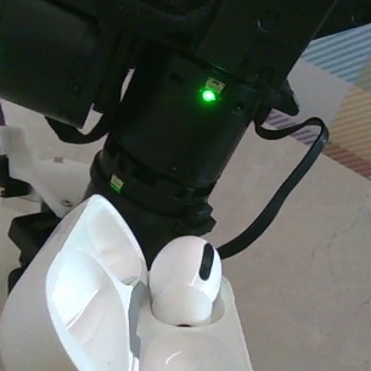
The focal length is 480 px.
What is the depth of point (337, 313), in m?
0.429
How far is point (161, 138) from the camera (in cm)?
19.8
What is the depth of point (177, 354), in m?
0.079
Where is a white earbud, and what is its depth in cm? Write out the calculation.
Pixel: (189, 285)
Opposite edges: (149, 281), (220, 281)
Span in the image = 220 - 149 = 71 px
Actual span: about 1.5 cm
Depth = focal length * actual span / span in the image = 480 * 1.5 / 71 = 10.1 cm
